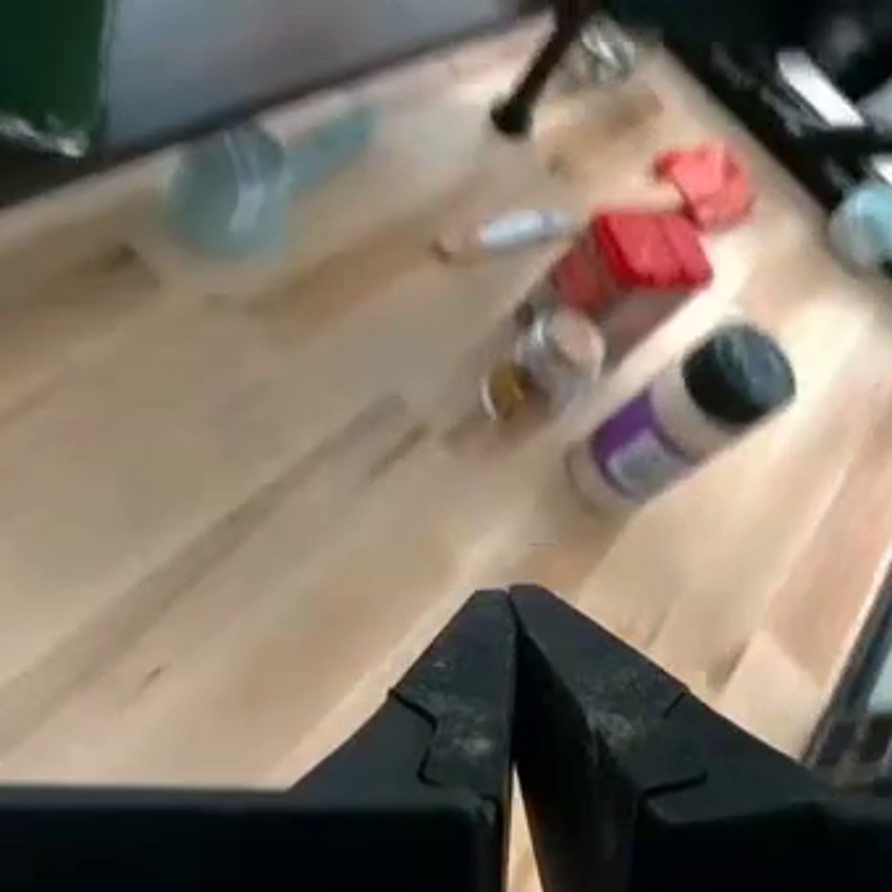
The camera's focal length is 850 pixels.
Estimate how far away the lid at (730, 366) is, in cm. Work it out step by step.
True size ≈ 4.0 cm
Opposite edges: (706, 339), (771, 411)
Size in the image = √((771 - 706)² + (411 - 339)²) = 97 px
Depth = focal length · true size / size in the image = 850 · 4.0 / 97 = 35.1 cm
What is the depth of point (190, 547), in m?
0.34
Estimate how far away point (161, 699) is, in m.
0.31
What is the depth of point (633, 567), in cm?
43.2
